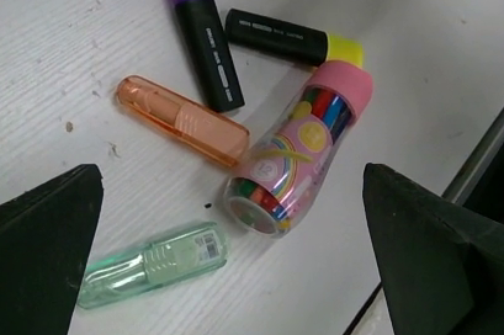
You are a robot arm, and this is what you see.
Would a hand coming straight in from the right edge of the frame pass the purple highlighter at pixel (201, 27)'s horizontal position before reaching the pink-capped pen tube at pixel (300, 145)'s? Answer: no
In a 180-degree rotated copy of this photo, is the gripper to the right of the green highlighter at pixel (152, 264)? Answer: no
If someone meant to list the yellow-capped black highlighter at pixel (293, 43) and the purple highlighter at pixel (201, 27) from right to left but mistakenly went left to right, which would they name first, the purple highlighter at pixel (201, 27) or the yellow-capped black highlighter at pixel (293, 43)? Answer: the purple highlighter
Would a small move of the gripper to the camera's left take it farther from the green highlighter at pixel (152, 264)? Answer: no
